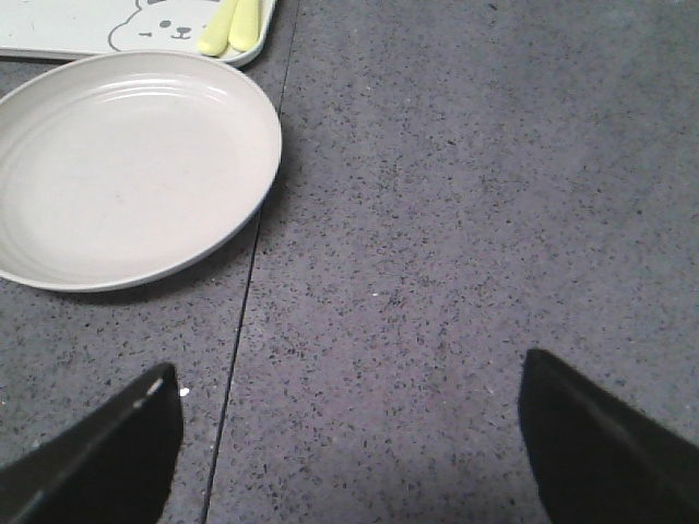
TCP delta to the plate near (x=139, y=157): left: 138 mm, up: 3 mm and forward: 258 mm
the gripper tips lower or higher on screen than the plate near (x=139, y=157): lower
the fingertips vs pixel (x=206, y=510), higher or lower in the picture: higher
